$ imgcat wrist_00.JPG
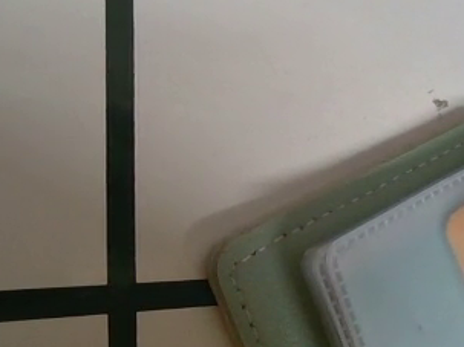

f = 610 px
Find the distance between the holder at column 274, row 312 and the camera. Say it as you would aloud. Nine centimetres.
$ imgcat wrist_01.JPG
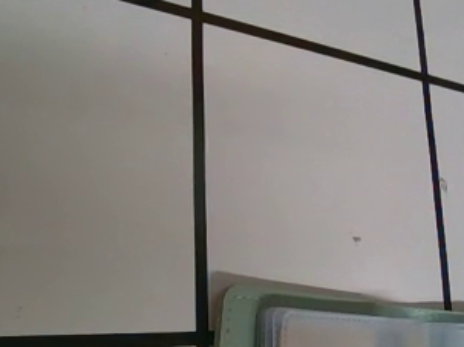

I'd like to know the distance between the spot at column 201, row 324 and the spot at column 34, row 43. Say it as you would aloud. Nine centimetres.
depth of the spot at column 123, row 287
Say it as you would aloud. Sixteen centimetres.
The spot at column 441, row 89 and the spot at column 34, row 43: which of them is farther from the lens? The spot at column 441, row 89.
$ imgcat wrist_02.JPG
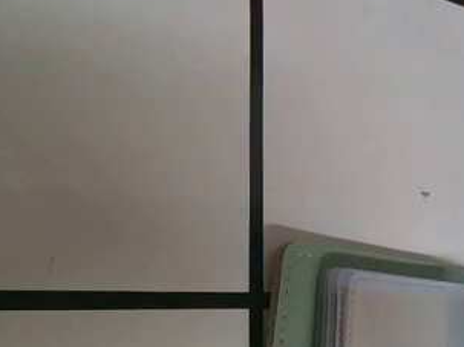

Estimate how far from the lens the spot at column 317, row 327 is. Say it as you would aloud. Fourteen centimetres.
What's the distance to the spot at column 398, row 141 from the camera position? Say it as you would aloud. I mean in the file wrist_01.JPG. Twenty-three centimetres.
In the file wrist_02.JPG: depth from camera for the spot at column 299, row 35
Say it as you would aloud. Seventeen centimetres.
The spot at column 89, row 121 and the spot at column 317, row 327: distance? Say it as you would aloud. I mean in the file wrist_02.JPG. Seven centimetres.
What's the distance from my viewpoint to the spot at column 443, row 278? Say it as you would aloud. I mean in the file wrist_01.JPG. Twenty-two centimetres.
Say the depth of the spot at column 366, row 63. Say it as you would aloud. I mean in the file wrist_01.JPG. Twenty-three centimetres.
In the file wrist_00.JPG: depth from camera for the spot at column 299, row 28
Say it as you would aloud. Ten centimetres.
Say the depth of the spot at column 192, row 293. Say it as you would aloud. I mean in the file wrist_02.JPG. Fourteen centimetres.
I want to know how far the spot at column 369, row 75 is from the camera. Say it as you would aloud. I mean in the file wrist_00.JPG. Ten centimetres.
